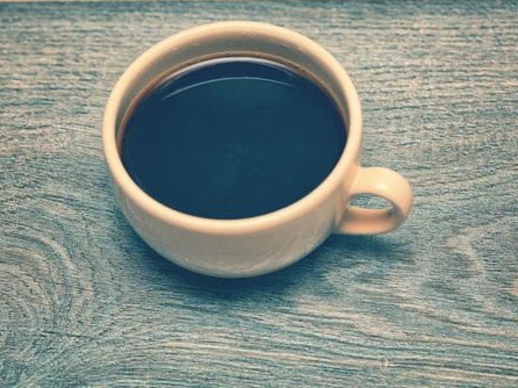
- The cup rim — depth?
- around 35.9 cm
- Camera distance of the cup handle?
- around 39.5 cm
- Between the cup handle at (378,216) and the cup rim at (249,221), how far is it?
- around 5.9 cm
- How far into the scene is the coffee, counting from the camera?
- around 40.6 cm
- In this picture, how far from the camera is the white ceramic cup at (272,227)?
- around 36.1 cm
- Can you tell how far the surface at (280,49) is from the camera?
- around 41.3 cm
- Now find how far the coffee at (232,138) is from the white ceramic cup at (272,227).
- around 5.6 cm
